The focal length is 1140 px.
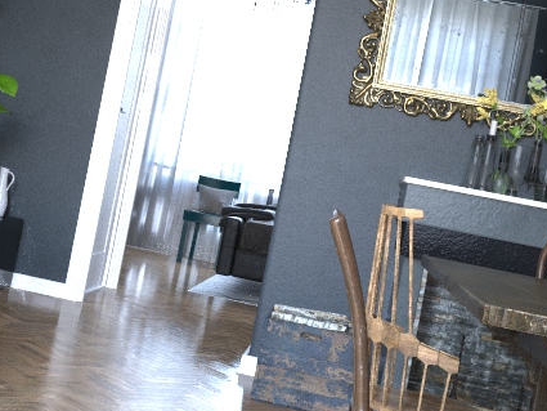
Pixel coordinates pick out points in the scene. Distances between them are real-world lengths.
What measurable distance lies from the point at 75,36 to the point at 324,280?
2221 mm

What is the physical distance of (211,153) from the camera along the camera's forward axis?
10.9m

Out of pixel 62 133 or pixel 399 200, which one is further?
pixel 62 133

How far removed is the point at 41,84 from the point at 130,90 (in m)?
0.73

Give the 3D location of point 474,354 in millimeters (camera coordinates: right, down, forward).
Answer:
(847, 630, 5032)

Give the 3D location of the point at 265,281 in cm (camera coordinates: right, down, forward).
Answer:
(-4, 34, 513)

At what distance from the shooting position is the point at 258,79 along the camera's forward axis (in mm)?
10792

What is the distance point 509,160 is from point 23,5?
9.79 ft

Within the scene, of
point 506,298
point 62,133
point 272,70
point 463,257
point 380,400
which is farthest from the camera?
point 272,70

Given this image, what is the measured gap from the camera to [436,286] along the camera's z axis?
5039 millimetres

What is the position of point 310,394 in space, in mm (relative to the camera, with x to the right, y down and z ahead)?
(139, 730, 4533)

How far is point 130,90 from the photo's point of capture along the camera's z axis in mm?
6933

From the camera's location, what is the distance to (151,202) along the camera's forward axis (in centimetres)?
1088

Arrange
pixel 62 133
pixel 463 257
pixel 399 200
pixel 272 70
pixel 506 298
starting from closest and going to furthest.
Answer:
pixel 506 298 < pixel 463 257 < pixel 399 200 < pixel 62 133 < pixel 272 70

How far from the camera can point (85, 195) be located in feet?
20.7

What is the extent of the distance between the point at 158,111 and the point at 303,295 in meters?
6.06

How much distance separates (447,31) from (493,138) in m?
0.53

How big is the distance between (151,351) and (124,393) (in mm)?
1039

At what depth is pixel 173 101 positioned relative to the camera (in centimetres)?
1087

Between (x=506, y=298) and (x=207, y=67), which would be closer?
(x=506, y=298)

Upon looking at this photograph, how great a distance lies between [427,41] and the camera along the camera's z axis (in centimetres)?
506

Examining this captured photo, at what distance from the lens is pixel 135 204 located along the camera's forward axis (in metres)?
11.0

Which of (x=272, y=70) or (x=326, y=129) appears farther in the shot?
(x=272, y=70)
